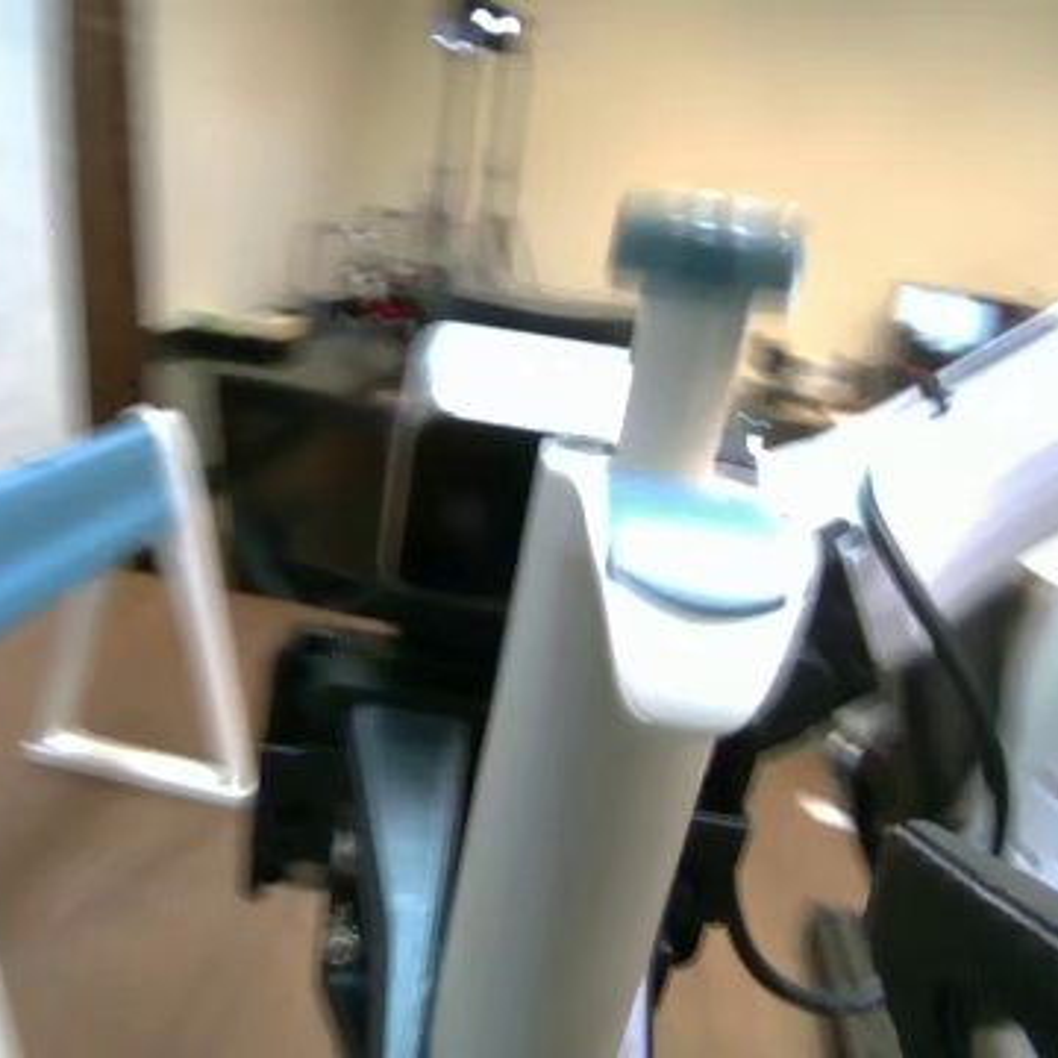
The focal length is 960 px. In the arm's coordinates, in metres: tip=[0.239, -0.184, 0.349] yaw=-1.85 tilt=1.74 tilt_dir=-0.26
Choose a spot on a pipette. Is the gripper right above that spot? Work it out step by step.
Pipette: at (615, 680)
Spot straight below the gripper: below the image
Offset right in the image ~ 0.020 m
Offset up in the image ~ 0.015 m
Image right, in the arm's axes = (cos(yaw), sin(yaw)) = (cos(-1.85), sin(-1.85)) = (-0.276, -0.961)
Image up, in the arm's axes = (-sin(yaw), cos(yaw)) = (0.961, -0.276)
Move = offset right * image right + offset up * image up = 0.020 * (-0.276, -0.961) + 0.015 * (0.961, -0.276) = (0.009, -0.023) m
Target = tip + move = (0.239, -0.184) + (0.009, -0.023) = (0.248, -0.207) m
Distance to move = sqrt(0.009**2 + (-0.023)**2) = 0.025 m
Lined up (within 0.02 m)? 0.025 >= 0.02, so no
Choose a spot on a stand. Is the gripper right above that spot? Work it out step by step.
Stand: at (27, 545)
Spot straight below the gripper: below the image
Offset right in the image ~ -0.205 m
Offset up in the image ~ 0.369 m
Image right, in the arm's axes = (cos(yaw), sin(yaw)) = (cos(-1.85), sin(-1.85)) = (-0.276, -0.961)
Image up, in the arm's axes = (-sin(yaw), cos(yaw)) = (0.961, -0.276)
Move = offset right * image right + offset up * image up = -0.205 * (-0.276, -0.961) + 0.369 * (0.961, -0.276) = (0.411, 0.095) m
Target = tip + move = (0.239, -0.184) + (0.411, 0.095) = (0.650, -0.089) m
Distance to move = sqrt(0.411**2 + 0.095**2) = 0.422 m
Lined up (within 0.02 m)? 0.422 >= 0.02, so no
